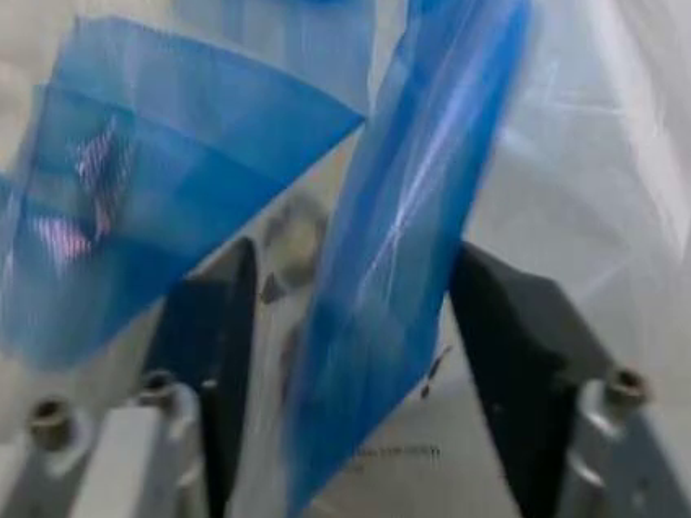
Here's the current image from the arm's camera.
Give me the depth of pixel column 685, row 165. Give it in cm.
24 cm
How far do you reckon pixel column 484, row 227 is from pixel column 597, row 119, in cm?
7 cm
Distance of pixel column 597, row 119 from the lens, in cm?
25 cm
